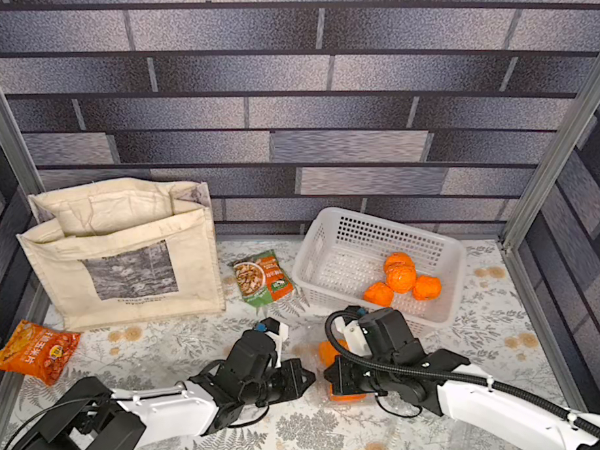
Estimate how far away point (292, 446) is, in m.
0.897
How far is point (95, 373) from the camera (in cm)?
99.0
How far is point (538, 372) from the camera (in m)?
0.990
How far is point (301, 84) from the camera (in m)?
0.970
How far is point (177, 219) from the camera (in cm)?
88.2
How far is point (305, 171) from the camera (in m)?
1.134
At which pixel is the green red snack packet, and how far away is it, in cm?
(261, 278), 112.5 cm
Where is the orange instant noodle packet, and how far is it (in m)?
(33, 350), 0.974 m
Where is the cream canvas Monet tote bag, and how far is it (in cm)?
(108, 252), 87.1 cm
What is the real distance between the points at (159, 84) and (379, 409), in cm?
74.8
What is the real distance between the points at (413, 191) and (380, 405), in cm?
61.5
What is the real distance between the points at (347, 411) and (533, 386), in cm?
39.1
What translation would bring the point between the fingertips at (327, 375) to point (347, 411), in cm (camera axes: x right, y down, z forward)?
4.8, 8.4, 6.4
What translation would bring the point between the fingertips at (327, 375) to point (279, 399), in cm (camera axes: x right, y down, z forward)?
-9.2, 2.7, -6.7
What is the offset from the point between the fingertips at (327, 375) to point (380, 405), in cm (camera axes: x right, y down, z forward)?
6.9, 2.5, -11.4
